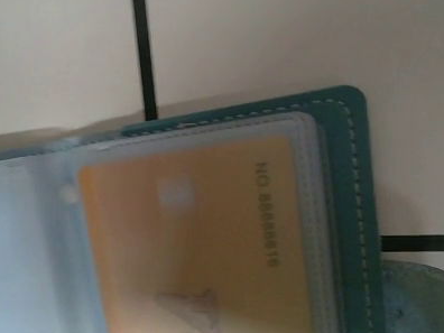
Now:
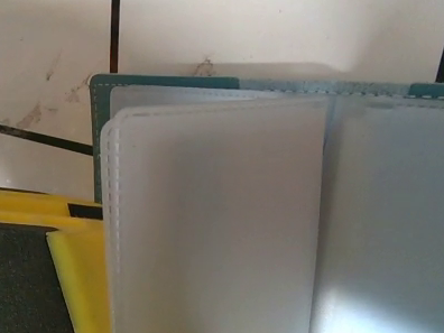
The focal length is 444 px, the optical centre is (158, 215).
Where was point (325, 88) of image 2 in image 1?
[66, 144]
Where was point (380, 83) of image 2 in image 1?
[106, 131]
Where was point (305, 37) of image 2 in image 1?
[41, 104]
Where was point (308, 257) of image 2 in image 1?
[89, 293]
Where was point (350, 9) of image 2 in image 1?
[67, 76]
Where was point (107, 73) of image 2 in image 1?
out of view
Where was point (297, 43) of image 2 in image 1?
[37, 110]
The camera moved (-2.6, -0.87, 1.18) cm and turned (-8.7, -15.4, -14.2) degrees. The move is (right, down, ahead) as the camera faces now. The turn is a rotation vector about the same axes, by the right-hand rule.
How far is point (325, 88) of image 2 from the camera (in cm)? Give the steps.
Match in image 1: (66, 144)
Lens distortion: small
With the camera's turn undone = (66, 144) rotated by (8.7, 15.4, 14.2) degrees = (214, 68)
Parallax in x = 214 - 325 = -111 px
Pixels from centre = 214 - 158 = 56 px
Depth = (focal length * move right - pixels from centre * move ahead) / parallax = (444 * (-2.6) - 56 * 1.18) / (-111) = (-1154.4 - 66.08) / (-111) = -1220.48 / (-111) = 11.0 cm
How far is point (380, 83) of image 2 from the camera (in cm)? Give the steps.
Match in image 1: (106, 131)
Lens distortion: small
With the camera's turn undone = (106, 131) rotated by (8.7, 15.4, 14.2) degrees = (258, 62)
Parallax in x = 258 - 380 = -122 px
Pixels from centre = 258 - 158 = 100 px
Depth = (focal length * move right - pixels from centre * move ahead) / parallax = (444 * (-2.6) - 100 * 1.18) / (-122) = (-1154.4 - 118) / (-122) = -1272.4 / (-122) = 10.4 cm
